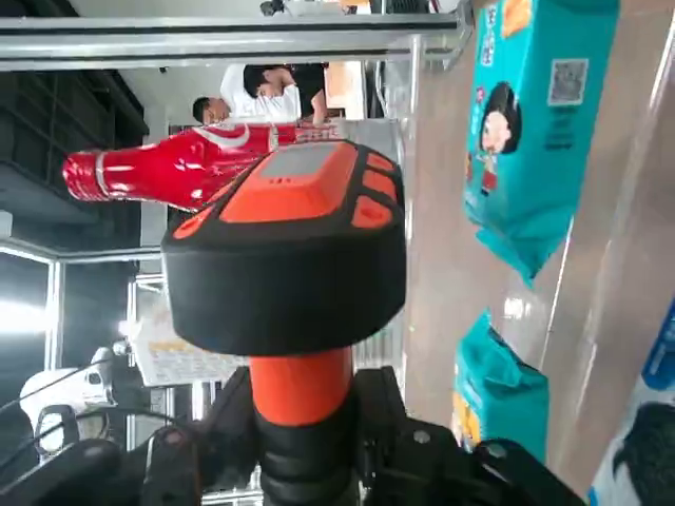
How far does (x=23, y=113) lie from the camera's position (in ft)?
12.28

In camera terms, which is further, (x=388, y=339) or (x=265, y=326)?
(x=388, y=339)

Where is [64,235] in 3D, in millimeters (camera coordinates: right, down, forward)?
(-3216, -254, 4714)

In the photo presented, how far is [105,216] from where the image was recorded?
5.17 meters

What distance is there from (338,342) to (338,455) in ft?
0.16

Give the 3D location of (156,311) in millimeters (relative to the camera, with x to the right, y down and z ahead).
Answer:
(-115, 34, 254)

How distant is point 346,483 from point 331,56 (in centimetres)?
49.5

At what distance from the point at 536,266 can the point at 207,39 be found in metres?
0.47

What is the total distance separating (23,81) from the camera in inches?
148.71

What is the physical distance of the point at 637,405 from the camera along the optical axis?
0.15m

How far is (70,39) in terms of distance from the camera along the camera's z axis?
46.0 cm

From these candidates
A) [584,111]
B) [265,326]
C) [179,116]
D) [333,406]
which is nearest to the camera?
[265,326]

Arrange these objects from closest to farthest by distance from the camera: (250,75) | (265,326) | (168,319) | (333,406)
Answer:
(265,326)
(333,406)
(168,319)
(250,75)

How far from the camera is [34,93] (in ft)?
12.80

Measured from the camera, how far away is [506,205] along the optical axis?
16.3cm

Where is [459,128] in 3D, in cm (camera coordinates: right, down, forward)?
(15.4, -16.8, 52.7)

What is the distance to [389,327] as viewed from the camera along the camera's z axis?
0.24m

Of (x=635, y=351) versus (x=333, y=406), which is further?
(x=635, y=351)

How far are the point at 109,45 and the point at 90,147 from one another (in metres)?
5.26

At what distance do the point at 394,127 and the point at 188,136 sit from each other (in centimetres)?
11.4

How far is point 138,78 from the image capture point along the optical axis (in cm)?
560.5

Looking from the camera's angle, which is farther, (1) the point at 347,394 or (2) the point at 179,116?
(2) the point at 179,116
